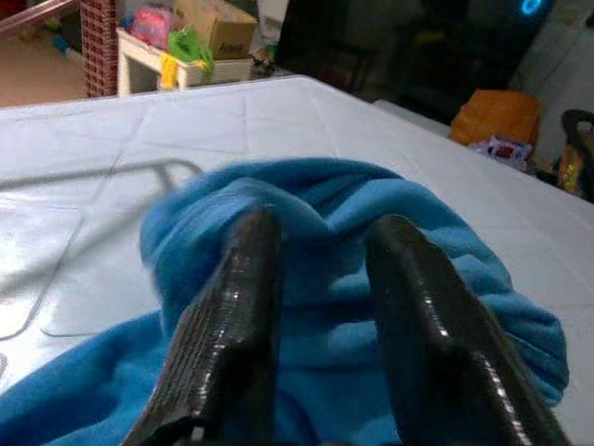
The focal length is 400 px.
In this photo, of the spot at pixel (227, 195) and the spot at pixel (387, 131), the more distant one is the spot at pixel (387, 131).
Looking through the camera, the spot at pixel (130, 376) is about 6.9 in away.
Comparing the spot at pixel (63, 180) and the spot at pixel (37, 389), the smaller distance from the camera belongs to the spot at pixel (37, 389).
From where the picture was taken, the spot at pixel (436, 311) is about 2.5 in away.
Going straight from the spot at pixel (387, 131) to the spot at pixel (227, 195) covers 21.2 in.
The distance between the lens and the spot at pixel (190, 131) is 16.2 in.
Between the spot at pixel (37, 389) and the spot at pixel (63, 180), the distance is 6.9 in.
